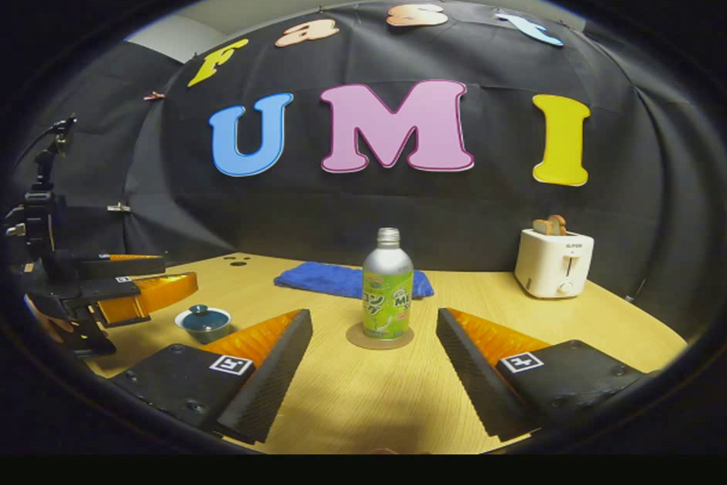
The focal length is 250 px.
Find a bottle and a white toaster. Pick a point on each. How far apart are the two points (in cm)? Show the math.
Bottle: at (386, 294), depth ≈ 29.6 cm
White toaster: at (554, 255), depth ≈ 38.0 cm
Difference across the image ≈ 33.9 cm
Depth difference = 38.0 − 29.6 = 8.4 cm
Straight-line distance = √(difference across the image² + depth difference²) = √(33.9² + 8.4²) = 34.9 cm
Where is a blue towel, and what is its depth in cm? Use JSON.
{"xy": [313, 276], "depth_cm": 54.9}
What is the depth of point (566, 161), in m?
0.443
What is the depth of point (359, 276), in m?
0.574
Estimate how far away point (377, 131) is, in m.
0.535
